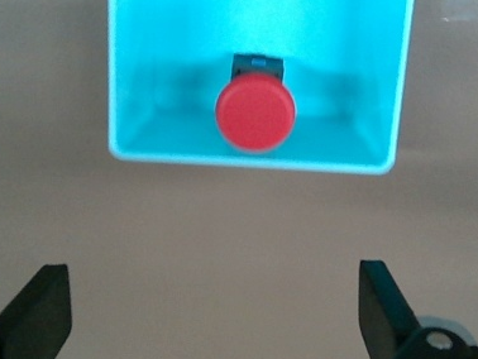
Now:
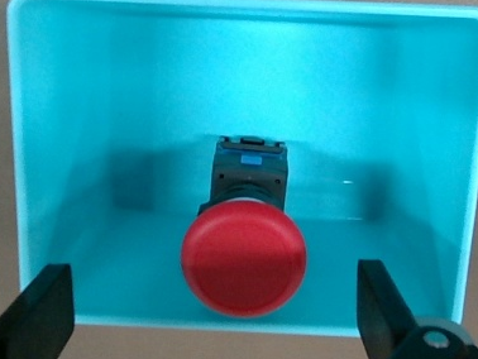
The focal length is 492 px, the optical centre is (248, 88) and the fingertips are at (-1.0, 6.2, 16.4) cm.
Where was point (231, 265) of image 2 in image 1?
[246, 116]
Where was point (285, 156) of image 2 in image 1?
[281, 63]
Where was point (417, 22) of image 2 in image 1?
out of view
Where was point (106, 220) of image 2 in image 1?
[155, 110]
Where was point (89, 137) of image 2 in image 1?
[146, 47]
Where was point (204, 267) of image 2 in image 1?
[230, 117]
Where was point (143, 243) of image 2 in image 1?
[181, 124]
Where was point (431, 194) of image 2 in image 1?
[379, 85]
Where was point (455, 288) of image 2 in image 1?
[390, 135]
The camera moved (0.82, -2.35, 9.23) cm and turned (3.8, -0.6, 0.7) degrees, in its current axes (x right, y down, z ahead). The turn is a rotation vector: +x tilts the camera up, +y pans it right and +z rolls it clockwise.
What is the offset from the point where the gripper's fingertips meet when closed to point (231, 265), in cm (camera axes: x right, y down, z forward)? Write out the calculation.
Match in image 1: (246, 116)
Lens distortion: small
Corrected for the turn = (246, 116) rotated by (-3.8, 0.6, -0.7) degrees = (252, 149)
Disparity in y = 149 − 265 = -116 px
Pixels from centre = 149 − 88 = 61 px
Depth = (focal length × move down − pixels from centre × move ahead) ÷ disparity = (492 × (-2.35) − 61 × 9.23) ÷ (-116) = (-1156.2 − 563.03) ÷ (-116) = -1719.23 ÷ (-116) = 14.8 cm
Right of the camera = (x − centre x) × depth ÷ focal length = (231 − 248) × 14.8 ÷ 492 = -0.5 cm
Down from the camera = (y − centre y) × depth ÷ focal length = (265 − 88) × 14.8 ÷ 492 = 5.3 cm
From the fingertips = (right, down, depth) − fingertips = (-0.5, 5.3, 14.8) − (-1.0, 6.2, 16.4) = (0.5, -0.9, -1.6) cm
Would the fingertips close on that exact spot? maybe
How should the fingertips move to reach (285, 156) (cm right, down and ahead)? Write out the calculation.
Match in image 1: (281, 63)
Lens distortion: small
Corrected for the turn = (281, 63) rotated by (-3.8, 0.6, -0.7) degrees = (286, 95)
Disparity in y = 95 − 156 = -61 px
Pixels from centre = 95 − 88 = 7 px
Depth = (focal length × move down − pixels from centre × move ahead) ÷ disparity = (492 × (-2.35) − 7 × 9.23) ÷ (-61) = (-1156.2 − 64.61) ÷ (-61) = -1220.81 ÷ (-61) = 20.0 cm
Right of the camera = (x − centre x) × depth ÷ focal length = (285 − 248) × 20.0 ÷ 492 = 1.5 cm
Down from the camera = (y − centre y) × depth ÷ focal length = (156 − 88) × 20.0 ÷ 492 = 2.8 cm
From the fingertips = (right, down, depth) − fingertips = (1.5, 2.8, 20.0) − (-1.0, 6.2, 16.4) = (2.5, -3.4, 3.6) cm
Would the fingertips close on that exact spot? no
